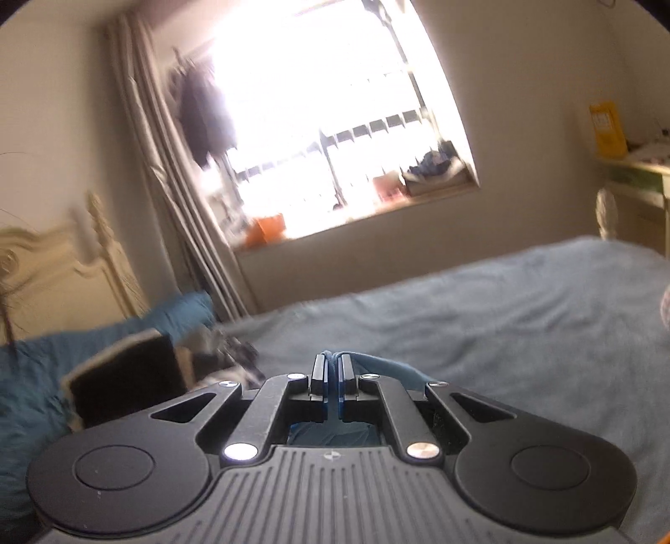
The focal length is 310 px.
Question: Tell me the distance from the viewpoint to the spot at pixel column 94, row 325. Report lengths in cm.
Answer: 104.6 centimetres

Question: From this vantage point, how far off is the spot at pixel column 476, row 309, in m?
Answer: 0.635 metres

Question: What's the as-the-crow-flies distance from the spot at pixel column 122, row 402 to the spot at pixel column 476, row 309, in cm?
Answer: 77.8 centimetres

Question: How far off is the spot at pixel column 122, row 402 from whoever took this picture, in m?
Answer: 0.502 metres

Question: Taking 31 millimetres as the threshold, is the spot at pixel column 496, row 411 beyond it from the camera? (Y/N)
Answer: Y

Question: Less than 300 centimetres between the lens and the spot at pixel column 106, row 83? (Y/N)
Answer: Y

